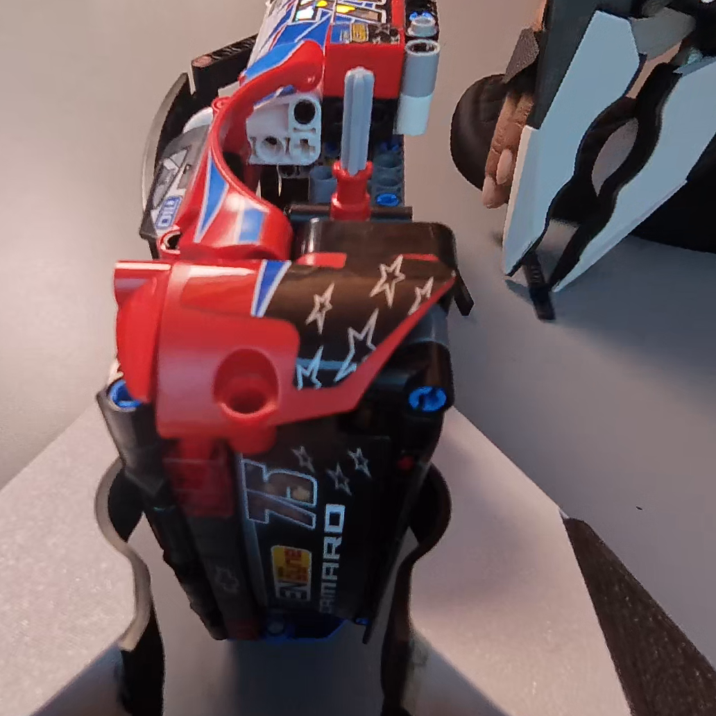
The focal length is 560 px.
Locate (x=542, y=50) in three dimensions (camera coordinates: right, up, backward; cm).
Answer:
(6.7, 11.5, -25.1)

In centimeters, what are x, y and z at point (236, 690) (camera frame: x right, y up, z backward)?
(-3.5, -9.6, -14.5)

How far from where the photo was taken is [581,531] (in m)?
0.09

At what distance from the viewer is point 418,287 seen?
7.7 cm

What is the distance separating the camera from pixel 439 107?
40.6 cm

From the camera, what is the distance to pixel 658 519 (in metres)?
0.23

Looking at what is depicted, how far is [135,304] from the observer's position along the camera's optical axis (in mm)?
74

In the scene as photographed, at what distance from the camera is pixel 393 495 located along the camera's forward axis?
0.09 metres

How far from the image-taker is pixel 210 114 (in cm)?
13.9

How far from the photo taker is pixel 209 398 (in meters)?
0.07

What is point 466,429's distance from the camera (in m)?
0.12
